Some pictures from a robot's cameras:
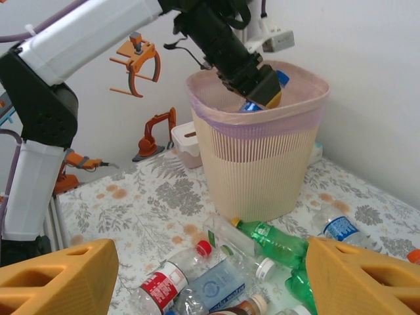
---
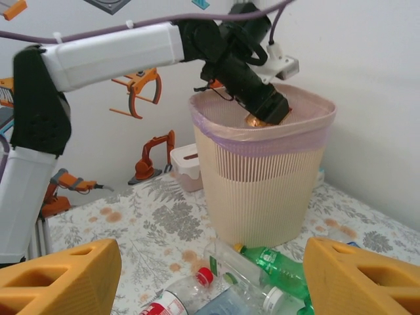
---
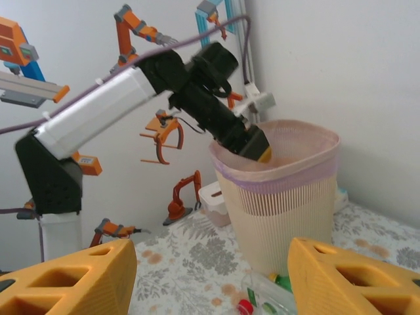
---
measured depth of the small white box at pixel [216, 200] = 78.7 cm.
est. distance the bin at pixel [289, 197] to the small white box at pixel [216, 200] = 33.7 cm.
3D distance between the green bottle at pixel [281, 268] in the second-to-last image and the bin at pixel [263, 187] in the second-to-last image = 14.9 cm.
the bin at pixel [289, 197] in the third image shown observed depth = 48.0 cm.
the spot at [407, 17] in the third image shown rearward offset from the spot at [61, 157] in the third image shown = 15.3 cm.
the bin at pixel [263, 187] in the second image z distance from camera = 45.7 cm.
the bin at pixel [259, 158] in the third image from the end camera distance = 46.8 cm.
